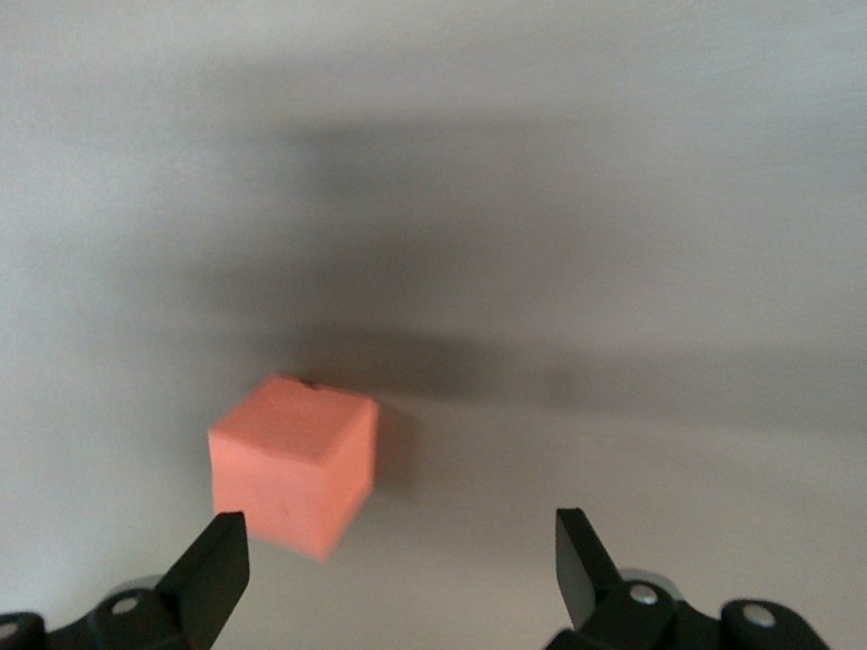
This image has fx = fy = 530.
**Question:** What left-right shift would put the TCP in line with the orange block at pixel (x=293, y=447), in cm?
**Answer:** Left by 5.3 centimeters.

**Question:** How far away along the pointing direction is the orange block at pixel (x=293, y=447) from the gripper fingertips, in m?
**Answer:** About 0.070 meters.

